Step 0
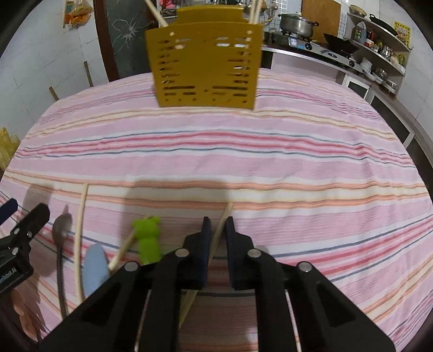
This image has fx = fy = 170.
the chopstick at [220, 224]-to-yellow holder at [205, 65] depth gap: 0.06 m
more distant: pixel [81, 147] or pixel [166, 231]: Pixel [81, 147]
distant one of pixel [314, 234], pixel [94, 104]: Pixel [94, 104]
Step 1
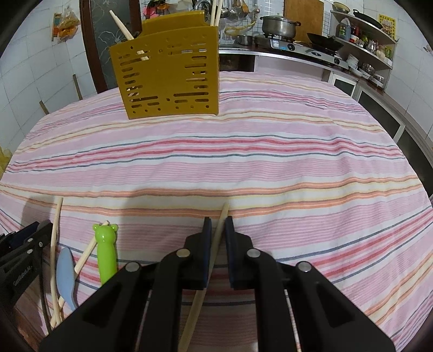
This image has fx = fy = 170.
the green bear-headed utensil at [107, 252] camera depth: 0.10 m
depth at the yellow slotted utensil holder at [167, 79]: 0.19 m
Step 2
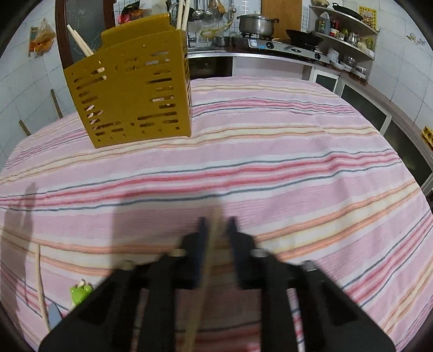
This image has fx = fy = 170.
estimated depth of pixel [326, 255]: 0.10 m
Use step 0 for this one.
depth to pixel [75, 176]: 0.16 m
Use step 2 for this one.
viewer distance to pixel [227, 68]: 0.83 m
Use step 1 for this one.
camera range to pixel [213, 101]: 0.22 m
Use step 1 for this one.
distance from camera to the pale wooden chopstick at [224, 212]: 0.13 m
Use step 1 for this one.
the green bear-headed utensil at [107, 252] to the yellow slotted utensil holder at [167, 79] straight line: 0.21 m
